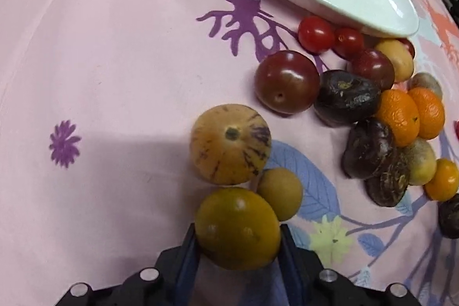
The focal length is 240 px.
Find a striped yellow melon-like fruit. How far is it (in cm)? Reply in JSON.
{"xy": [230, 139], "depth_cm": 11.0}
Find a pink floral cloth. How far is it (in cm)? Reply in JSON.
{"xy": [71, 77], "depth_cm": 12.6}
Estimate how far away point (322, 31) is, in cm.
15.3
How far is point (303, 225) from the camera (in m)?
0.143
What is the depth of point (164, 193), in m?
0.128
